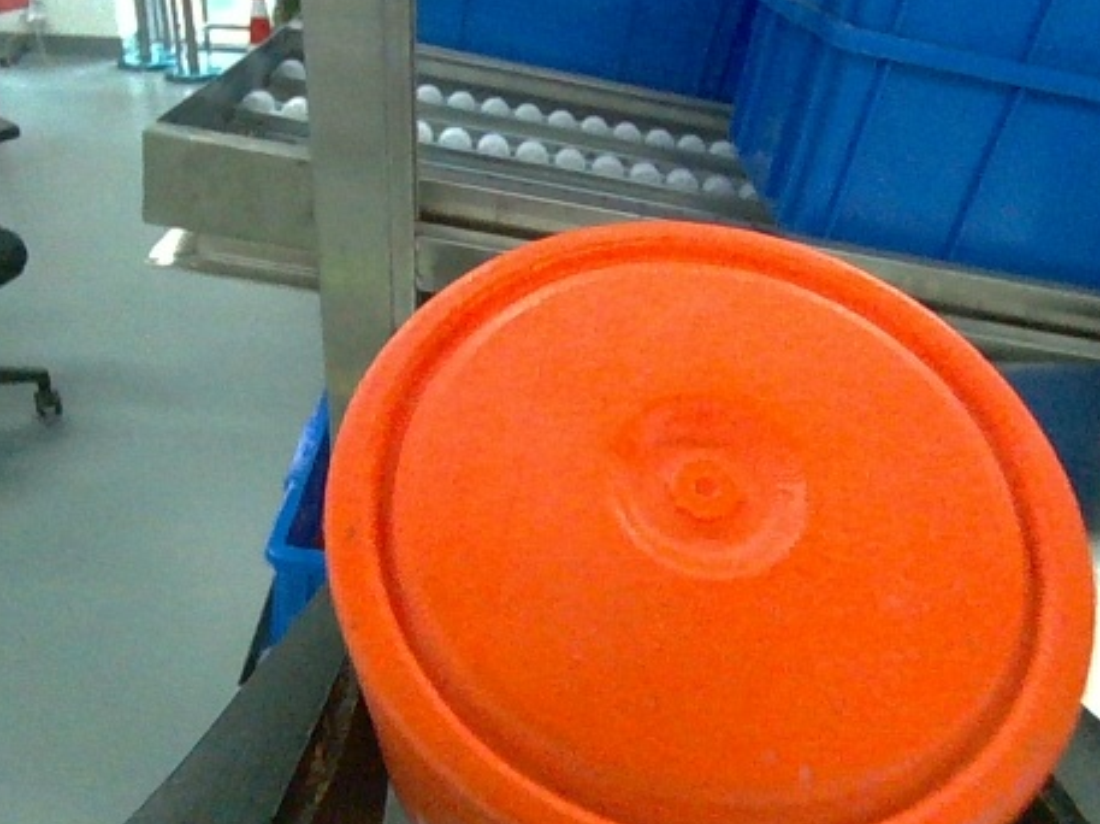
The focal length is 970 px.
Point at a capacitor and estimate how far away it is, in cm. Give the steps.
Position in the image: (708, 555)
Edges: (328, 568), (1089, 568)
Apparent span = 1089 - 328 = 761 px
Real span ≈ 5.1 cm
Distance from the camera = focal length × real span / apparent span = 970 × 5.1 / 761 = 6.5 cm
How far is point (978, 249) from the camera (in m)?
0.762
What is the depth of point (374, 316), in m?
0.672
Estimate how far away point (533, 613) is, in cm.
6.3
